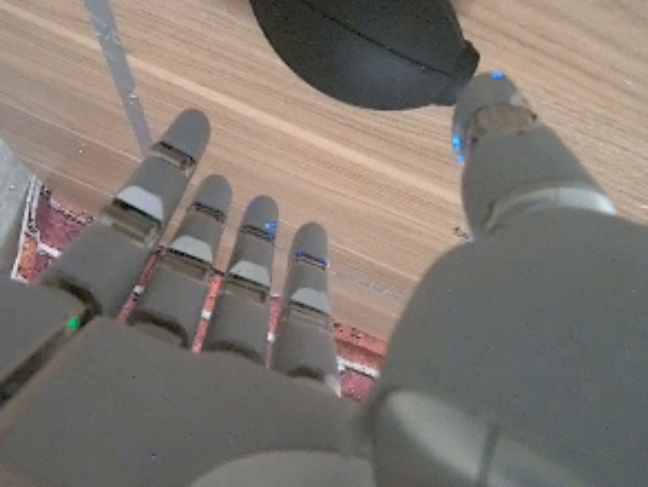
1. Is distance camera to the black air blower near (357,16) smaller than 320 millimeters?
yes
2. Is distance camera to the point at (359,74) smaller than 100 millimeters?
no
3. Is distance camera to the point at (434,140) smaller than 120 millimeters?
no
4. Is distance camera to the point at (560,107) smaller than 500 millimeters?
yes
